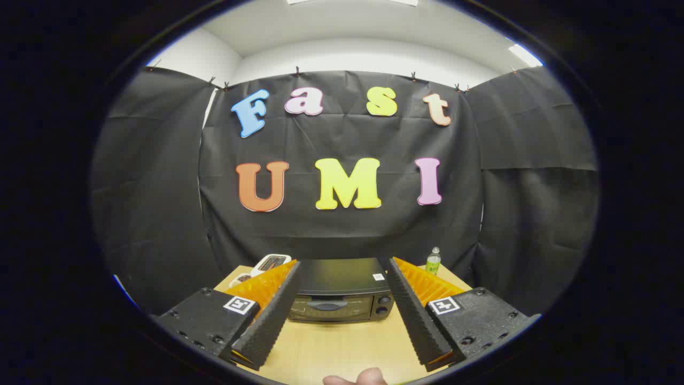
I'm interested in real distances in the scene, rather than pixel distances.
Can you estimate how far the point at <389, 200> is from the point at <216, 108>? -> 132.5 cm.
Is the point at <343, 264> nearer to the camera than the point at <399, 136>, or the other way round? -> The point at <343, 264>.
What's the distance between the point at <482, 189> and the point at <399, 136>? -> 68.1 cm.
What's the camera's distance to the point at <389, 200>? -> 87.5 cm.
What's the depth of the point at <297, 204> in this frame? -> 84.3 cm.
